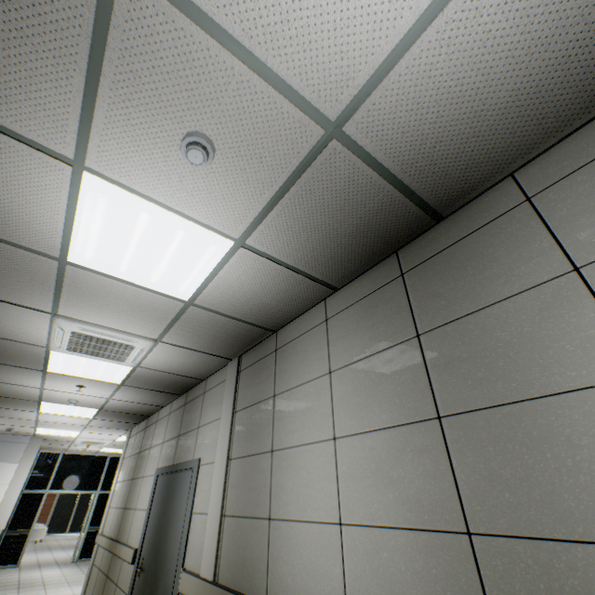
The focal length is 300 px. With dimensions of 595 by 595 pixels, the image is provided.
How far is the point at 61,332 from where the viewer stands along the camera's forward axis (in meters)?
3.18

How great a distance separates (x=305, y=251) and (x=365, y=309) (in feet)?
2.13

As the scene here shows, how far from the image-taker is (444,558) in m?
1.36

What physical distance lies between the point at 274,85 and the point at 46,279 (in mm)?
2454

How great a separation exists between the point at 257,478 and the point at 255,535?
0.41 metres

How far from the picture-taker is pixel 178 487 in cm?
401

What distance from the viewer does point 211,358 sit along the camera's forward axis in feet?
12.9

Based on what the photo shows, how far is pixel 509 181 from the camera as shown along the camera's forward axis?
5.65 ft

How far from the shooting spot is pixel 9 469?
26.5 feet

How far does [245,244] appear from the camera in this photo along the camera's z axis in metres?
2.20

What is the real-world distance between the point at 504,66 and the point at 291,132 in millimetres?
964

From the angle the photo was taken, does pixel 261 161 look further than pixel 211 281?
No

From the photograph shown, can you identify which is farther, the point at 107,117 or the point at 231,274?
the point at 231,274

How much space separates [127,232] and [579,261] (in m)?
2.57

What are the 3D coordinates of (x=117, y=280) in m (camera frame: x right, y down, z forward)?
(-1.53, -0.15, 2.54)

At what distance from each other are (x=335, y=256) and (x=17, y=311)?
316 centimetres

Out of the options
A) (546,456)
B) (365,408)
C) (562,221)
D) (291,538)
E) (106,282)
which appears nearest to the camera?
(546,456)

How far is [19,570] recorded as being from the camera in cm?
902

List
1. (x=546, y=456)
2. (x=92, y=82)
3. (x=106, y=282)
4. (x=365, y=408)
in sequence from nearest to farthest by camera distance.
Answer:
(x=546, y=456) < (x=92, y=82) < (x=365, y=408) < (x=106, y=282)

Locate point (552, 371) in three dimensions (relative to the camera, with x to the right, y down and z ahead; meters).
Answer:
(1.09, 0.32, 1.28)

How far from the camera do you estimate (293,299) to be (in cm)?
278

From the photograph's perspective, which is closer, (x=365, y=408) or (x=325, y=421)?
(x=365, y=408)

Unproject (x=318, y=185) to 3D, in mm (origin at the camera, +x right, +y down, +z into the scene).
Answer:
(124, -666, 1768)
